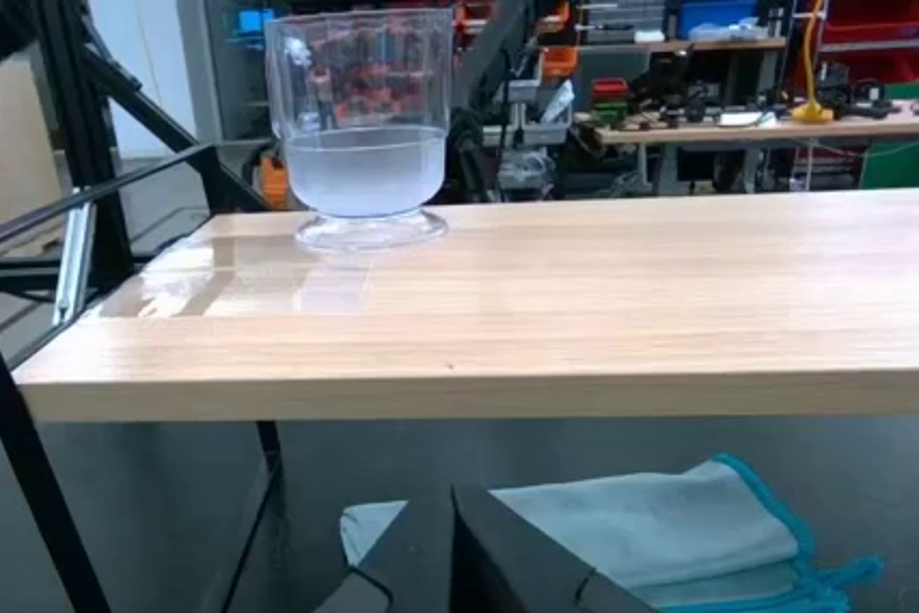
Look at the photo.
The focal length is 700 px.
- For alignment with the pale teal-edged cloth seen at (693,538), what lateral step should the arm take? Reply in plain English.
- From here, 136 mm to the right.
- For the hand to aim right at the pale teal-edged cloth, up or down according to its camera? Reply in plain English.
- Down, in the camera frame.
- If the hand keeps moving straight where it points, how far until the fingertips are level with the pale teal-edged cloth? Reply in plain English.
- 182 mm or so.
